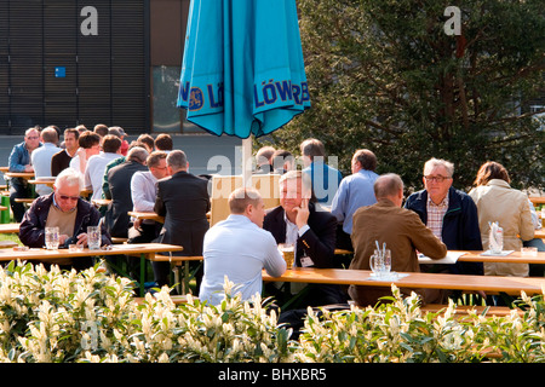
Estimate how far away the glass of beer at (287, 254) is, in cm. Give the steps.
Edge pixels: (280, 243), (291, 267)
True span ~ 19.6 cm
Apparent span = sqrt((291 - 280)**2 + (267 - 243)**2) = 26 px
Focal length ~ 1410 px
Distance = focal length * true span / apparent span = 1410 * 19.6 / 26 = 1062.9 cm
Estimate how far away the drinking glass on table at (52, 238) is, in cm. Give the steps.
Edge pixels: (52, 226), (52, 249)
True span ~ 18.7 cm
Apparent span = 249 - 226 = 23 px
Distance = focal length * true span / apparent span = 1410 * 18.7 / 23 = 1146.4 cm
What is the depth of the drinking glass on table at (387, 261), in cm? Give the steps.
Edge pixels: (387, 248), (387, 274)
True span ~ 17.6 cm
Apparent span = 274 - 248 = 26 px
Distance = focal length * true span / apparent span = 1410 * 17.6 / 26 = 954.5 cm
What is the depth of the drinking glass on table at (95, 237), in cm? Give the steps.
Edge pixels: (94, 226), (94, 249)
True span ~ 19.4 cm
Apparent span = 249 - 226 = 23 px
Distance = focal length * true span / apparent span = 1410 * 19.4 / 23 = 1189.3 cm
